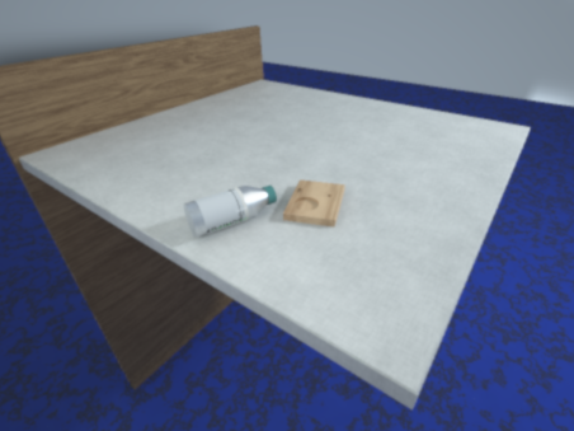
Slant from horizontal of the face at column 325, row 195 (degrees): 0 deg
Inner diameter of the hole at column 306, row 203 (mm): 41mm
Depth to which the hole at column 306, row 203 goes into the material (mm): 6mm
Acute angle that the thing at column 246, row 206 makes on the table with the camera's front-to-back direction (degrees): 61 deg
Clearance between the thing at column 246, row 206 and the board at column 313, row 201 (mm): 18mm
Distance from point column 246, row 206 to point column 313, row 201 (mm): 119mm
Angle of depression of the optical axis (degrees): 35 deg
